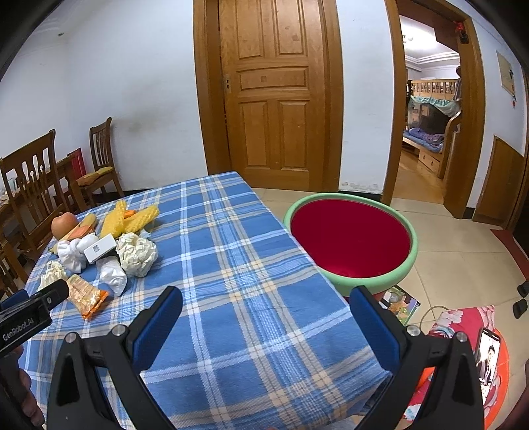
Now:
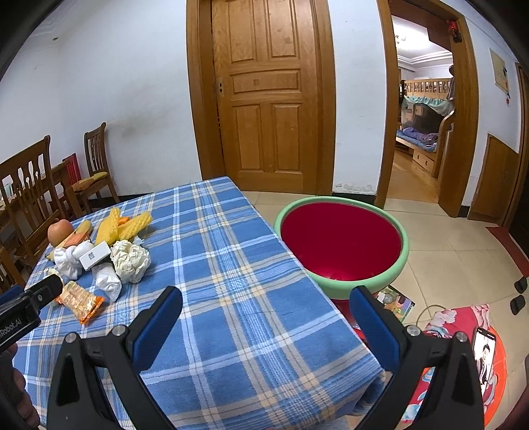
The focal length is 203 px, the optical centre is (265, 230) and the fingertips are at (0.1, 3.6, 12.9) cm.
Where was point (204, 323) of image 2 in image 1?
[213, 320]
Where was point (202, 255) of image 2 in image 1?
[211, 250]
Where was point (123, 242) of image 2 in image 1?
[130, 235]
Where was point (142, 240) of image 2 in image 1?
[149, 234]
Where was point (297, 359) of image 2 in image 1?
[310, 357]
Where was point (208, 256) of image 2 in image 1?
[217, 250]
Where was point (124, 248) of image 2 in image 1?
[131, 241]
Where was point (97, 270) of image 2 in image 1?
[102, 263]
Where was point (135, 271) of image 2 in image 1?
[142, 264]
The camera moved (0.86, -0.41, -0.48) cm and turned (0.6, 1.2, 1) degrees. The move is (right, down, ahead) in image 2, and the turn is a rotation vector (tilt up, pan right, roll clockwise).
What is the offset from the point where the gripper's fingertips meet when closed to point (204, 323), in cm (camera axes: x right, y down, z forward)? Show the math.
Same point in image 1: (213, 320)
Lens distortion: too large to triangulate
Depth by eye ≈ 18.1 cm
Right of the camera ≈ -6.1 cm
Down from the camera ≈ 9.4 cm
From the fingertips = (right, down, depth) - fingertips = (-6.1, 9.4, 18.1) - (0.1, 3.6, 12.9) = (-6.2, 5.8, 5.2) cm
Between the fingers? no
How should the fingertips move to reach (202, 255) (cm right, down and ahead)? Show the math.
Same point in image 1: (211, 250)
Lens distortion: small
Without the rotation = (211, 250) rotated by (-0.6, -1.2, -1) degrees = (207, 253)
Disparity in x = 207 - 202 = 5 px, too small to triangulate
Depth by eye ≈ 26.9 cm
Right of the camera ≈ -8.6 cm
Down from the camera ≈ 3.5 cm
From the fingertips = (right, down, depth) - fingertips = (-8.6, 3.5, 26.9) - (0.1, 3.6, 12.9) = (-8.7, -0.1, 14.0) cm
Between the fingers? no
